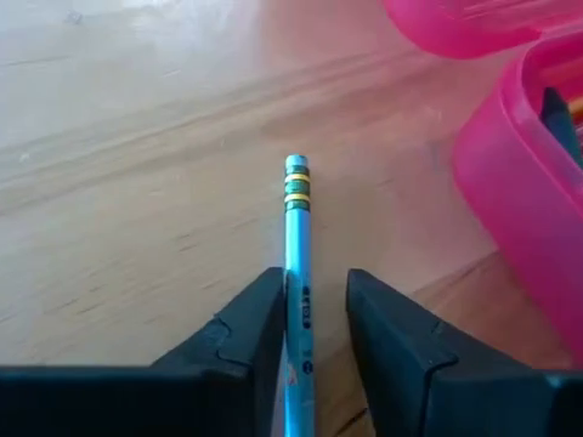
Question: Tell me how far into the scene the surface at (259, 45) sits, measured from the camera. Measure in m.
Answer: 0.111 m

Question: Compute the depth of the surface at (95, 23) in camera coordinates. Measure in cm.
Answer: 10.7 cm

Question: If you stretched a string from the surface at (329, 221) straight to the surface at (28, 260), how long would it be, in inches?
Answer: 2.7 in

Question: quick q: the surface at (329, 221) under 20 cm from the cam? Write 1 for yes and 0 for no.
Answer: 1

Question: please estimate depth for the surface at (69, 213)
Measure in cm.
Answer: 8.8 cm

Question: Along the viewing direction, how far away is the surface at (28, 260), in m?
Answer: 0.083 m

